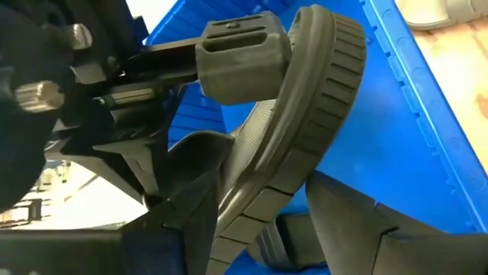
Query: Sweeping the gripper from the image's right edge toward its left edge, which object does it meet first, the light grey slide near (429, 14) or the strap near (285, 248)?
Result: The light grey slide
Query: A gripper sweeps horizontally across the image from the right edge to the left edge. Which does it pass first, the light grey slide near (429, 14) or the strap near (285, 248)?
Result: The light grey slide
